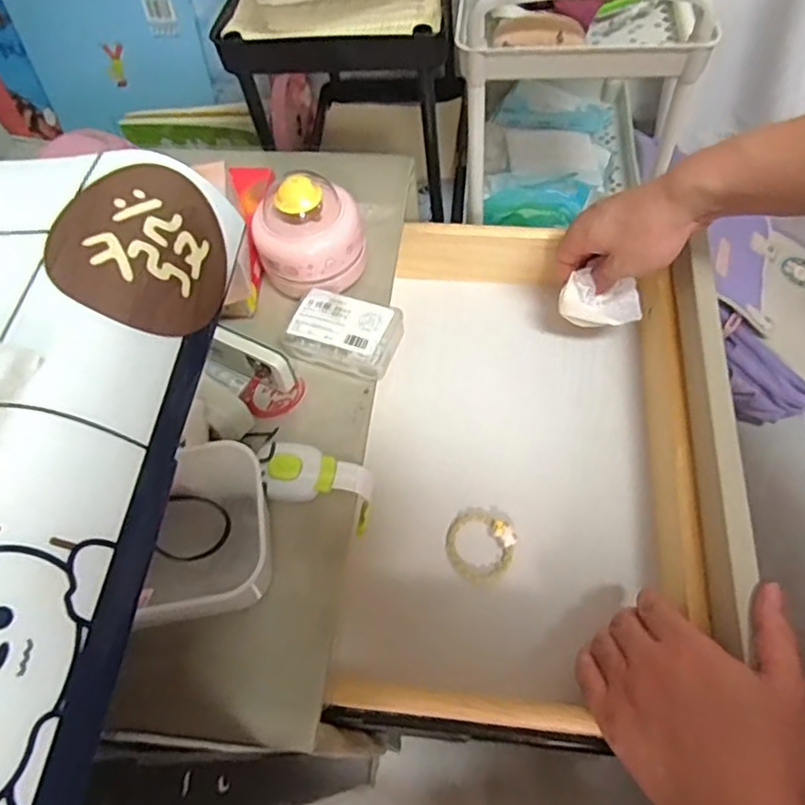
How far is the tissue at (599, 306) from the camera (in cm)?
56.5
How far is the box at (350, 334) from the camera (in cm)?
46.2
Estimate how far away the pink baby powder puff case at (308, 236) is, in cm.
47.8
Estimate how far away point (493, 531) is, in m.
0.51
